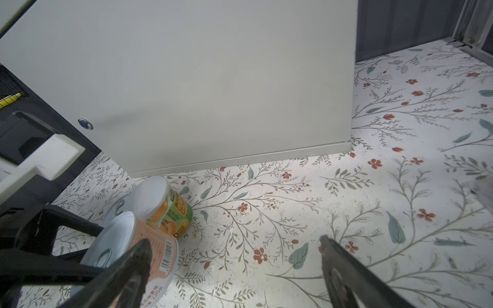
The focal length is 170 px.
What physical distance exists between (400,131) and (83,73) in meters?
0.51

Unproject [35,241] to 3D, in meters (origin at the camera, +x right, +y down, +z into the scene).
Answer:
(-0.199, 0.085, 0.169)

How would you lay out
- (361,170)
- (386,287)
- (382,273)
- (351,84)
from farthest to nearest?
(361,170) > (351,84) > (382,273) > (386,287)

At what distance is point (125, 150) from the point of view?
404 mm

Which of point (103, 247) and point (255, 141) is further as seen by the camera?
point (255, 141)

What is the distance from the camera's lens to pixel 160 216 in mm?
257

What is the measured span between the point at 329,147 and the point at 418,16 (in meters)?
0.41

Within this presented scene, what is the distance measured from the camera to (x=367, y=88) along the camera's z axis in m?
0.37

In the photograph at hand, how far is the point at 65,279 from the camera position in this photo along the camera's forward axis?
0.396 feet

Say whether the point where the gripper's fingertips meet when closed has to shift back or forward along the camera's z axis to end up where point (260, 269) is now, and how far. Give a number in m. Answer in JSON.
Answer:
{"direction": "forward", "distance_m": 0.125}

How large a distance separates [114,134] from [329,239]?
0.42m

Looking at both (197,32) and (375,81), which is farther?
(375,81)

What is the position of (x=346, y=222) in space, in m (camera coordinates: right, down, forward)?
(0.138, 0.086, 0.218)

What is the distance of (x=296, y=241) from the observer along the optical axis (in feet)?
0.74

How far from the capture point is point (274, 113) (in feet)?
0.86

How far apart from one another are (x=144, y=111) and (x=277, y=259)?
12.01 inches

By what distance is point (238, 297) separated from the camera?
0.21 m

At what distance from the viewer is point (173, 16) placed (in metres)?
0.20

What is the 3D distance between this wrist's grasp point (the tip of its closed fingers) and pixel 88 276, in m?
0.12

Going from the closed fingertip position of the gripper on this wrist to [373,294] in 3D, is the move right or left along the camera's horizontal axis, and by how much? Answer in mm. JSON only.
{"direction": "right", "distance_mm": 47}

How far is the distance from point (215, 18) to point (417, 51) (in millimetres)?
479

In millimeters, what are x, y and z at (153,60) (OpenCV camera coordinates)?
(-116, -116, 241)

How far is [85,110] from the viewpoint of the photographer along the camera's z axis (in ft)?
1.11

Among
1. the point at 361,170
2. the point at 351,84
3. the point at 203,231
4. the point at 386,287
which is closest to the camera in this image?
the point at 386,287

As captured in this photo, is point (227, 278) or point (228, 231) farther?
point (228, 231)

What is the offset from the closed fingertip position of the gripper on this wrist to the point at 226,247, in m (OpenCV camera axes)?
(-0.016, 0.085, 0.162)

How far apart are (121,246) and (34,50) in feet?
1.07
